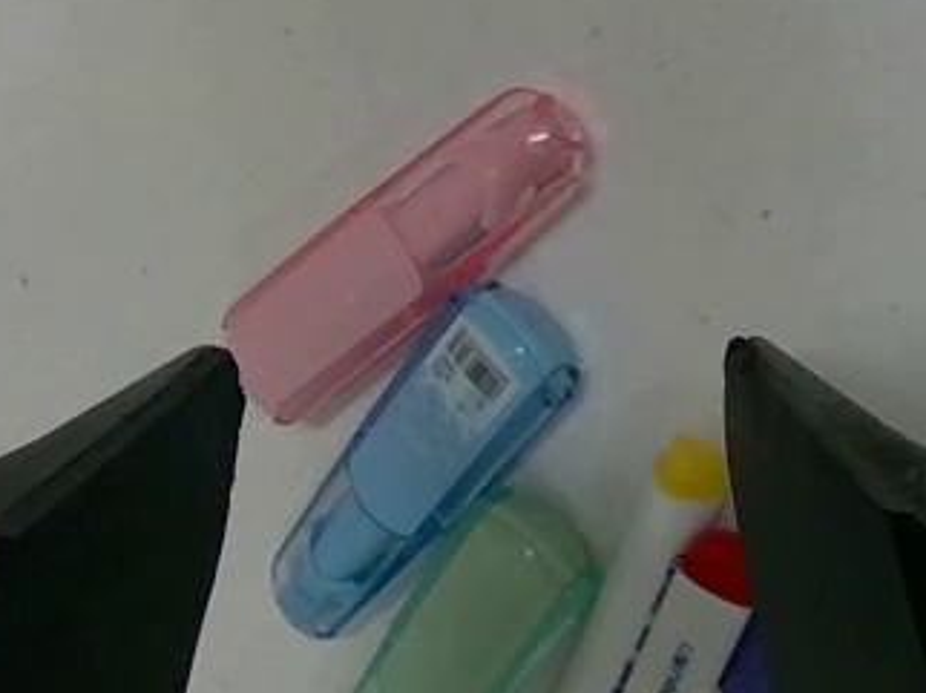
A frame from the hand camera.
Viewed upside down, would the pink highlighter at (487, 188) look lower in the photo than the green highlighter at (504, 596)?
yes
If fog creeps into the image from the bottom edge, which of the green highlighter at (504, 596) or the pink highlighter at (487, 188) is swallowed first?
the green highlighter
